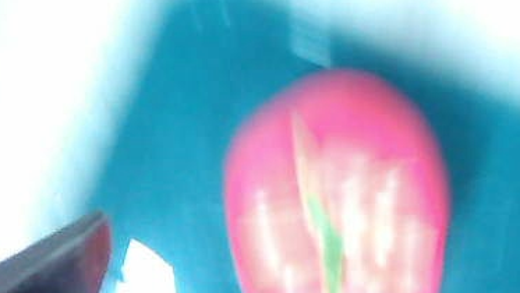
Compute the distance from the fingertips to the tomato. ~7.4 cm.
